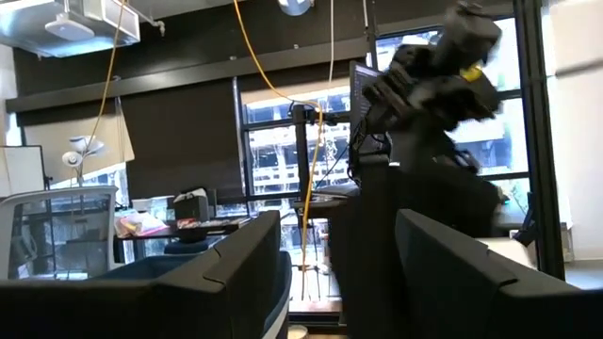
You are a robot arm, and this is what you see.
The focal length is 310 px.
farthest of the spot at <534, 272> and the spot at <557, 270>: spot at <557, 270>
the spot at <192, 45> observed depth (metres): 3.07
the spot at <419, 28> camera distance (metres): 2.86
distance from the spot at <239, 133> to the spot at <557, 270> (metres): 2.78
closest to lens, the spot at <161, 245> or the spot at <118, 72>: spot at <161, 245>
the spot at <239, 133> observed depth (metres): 3.09
Distance (the spot at <534, 272>, the spot at <192, 45>) (metres): 3.48
point-to-point distance the spot at <161, 245>–the spot at <118, 72> (metres): 1.97
